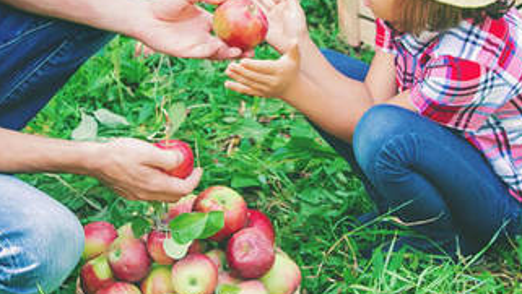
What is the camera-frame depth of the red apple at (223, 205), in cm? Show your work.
Opposite edges: (207, 187), (233, 234)
True size parallel to the image plane ≈ 11.9 cm
Apparent size = √((233 - 207)² + (234 - 187)²) = 54 px
Focal length ≈ 1120 px
Distance from the camera = focal length · true size / apparent size = 1120 · 11.9 / 54 = 246.8 cm
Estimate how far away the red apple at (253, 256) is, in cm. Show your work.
Opposite edges: (250, 227), (250, 279)
True size parallel to the image plane ≈ 11.2 cm
Apparent size = 279 - 227 = 52 px
Distance from the camera = focal length · true size / apparent size = 1120 · 11.2 / 52 = 241.2 cm
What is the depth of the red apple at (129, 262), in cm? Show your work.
Opposite edges: (129, 237), (129, 282)
True size parallel to the image plane ≈ 10.0 cm
Apparent size = 282 - 237 = 45 px
Distance from the camera = focal length · true size / apparent size = 1120 · 10.0 / 45 = 248.9 cm
